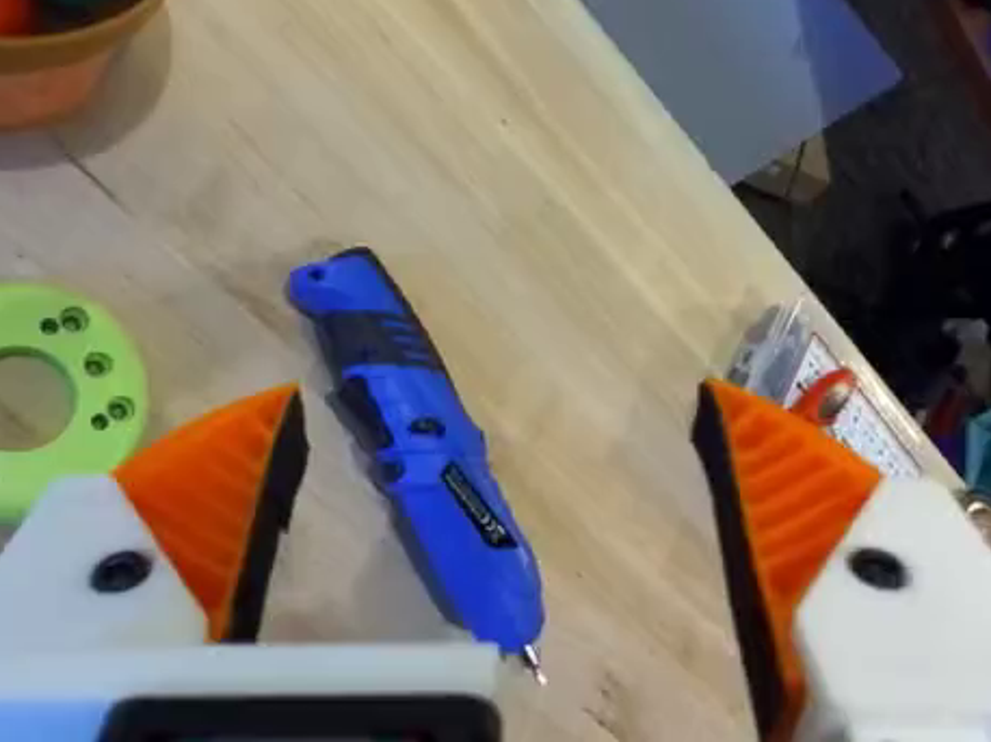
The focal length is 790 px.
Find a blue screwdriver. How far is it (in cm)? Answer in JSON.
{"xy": [401, 407], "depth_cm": 35.0}
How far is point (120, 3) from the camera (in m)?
0.28
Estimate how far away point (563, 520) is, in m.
0.43
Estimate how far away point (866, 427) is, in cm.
53.5
